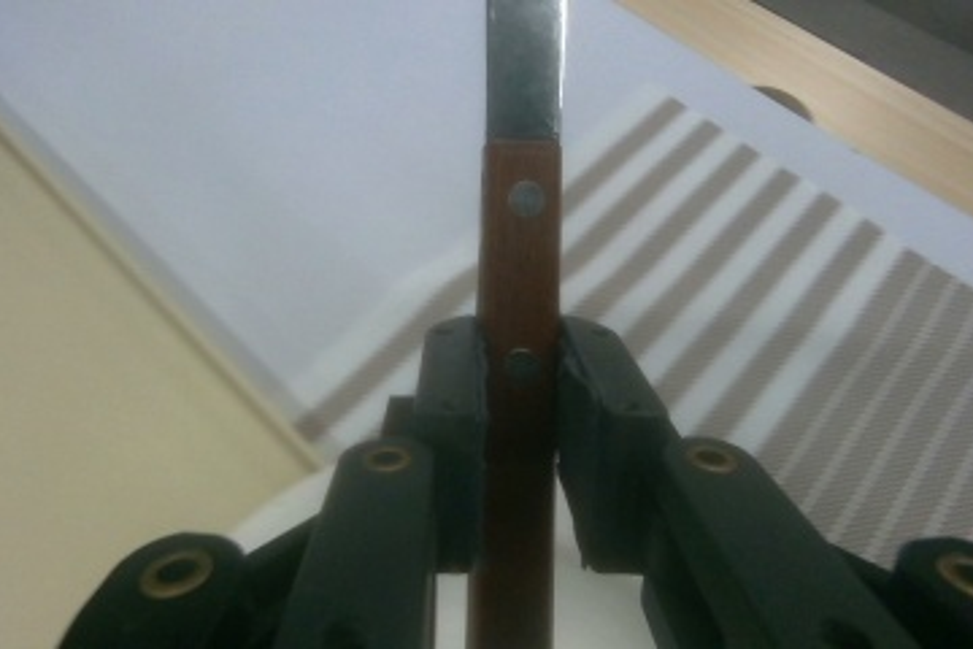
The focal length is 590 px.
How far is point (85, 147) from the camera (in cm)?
28.9
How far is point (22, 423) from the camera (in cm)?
22.3
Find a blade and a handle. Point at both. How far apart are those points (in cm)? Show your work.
Blade: pixel (525, 68), depth ~ 8.5 cm
Handle: pixel (517, 406), depth ~ 8.7 cm
Offset in the image plane ~ 4.9 cm
Depth offset = 8.7 - 8.5 = 0.2 cm
Distance = sqrt(offset in the image plane**2 + depth offset**2) = sqrt(4.9**2 + 0.2**2) = 4.9 cm
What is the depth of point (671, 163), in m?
0.30
